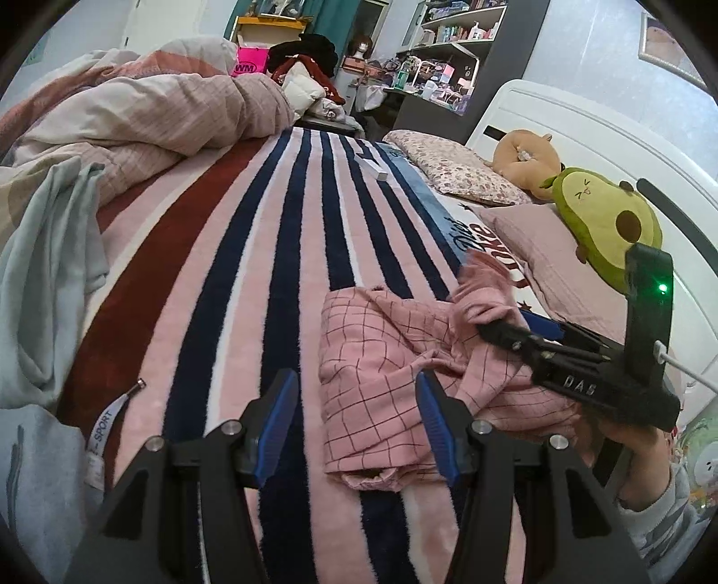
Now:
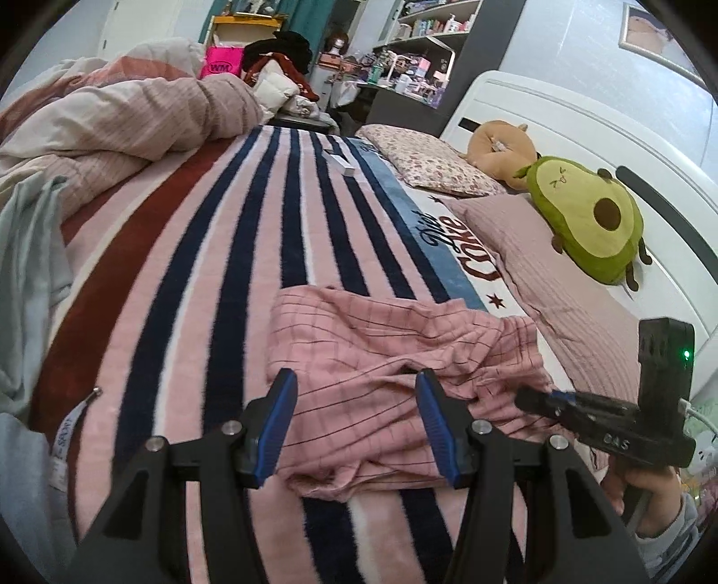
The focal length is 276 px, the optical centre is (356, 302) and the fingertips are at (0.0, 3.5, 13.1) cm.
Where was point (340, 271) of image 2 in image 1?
[384, 273]
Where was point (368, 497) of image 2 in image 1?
[420, 488]
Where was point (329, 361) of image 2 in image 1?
[378, 359]
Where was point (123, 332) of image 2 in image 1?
[168, 324]
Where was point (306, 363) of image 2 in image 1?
[357, 360]
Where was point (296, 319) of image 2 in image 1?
[347, 320]
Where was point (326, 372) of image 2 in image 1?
[374, 369]
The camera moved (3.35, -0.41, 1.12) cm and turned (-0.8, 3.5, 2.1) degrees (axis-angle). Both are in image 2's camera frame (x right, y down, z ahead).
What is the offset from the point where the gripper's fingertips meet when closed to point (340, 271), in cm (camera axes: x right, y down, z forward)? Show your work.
In image 1: (384, 273)
Lens distortion: small
With the camera's turn undone = (384, 273) rotated by (0.8, -3.5, -2.1) degrees = (366, 269)
Disparity in x = 366 - 340 = 26 px
Pixels from centre = 366 - 356 = 10 px
Depth = (focal length * move right - pixels from centre * move ahead) / disparity = (276 * 3.35 - 10 * 1.12) / 26 = (924.6 - 11.2) / 26 = 913.4 / 26 = 35.1 cm
Right of the camera = (x - centre x) * depth / focal length = (340 - 356) * 35.1 / 276 = -2.0 cm
Down from the camera = (y - centre y) * depth / focal length = (271 - 302) * 35.1 / 276 = -3.9 cm
From the fingertips = (right, down, depth) - fingertips = (-2.0, -3.9, 35.1) - (0.0, 3.5, 13.1) = (-2.0, -7.4, 22.0) cm
Between the fingers? no
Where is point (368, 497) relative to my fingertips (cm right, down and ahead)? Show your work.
In image 1: (420, 488)
Lens distortion: too large to triangulate
Depth by eye: about 16.0 cm
Right of the camera: about 0.9 cm
Down from the camera: about 14.0 cm
From the fingertips = (right, down, depth) - fingertips = (0.9, 14.0, 16.0) - (0.0, 3.5, 13.1) = (0.9, 10.5, 2.9) cm
Between the fingers? no
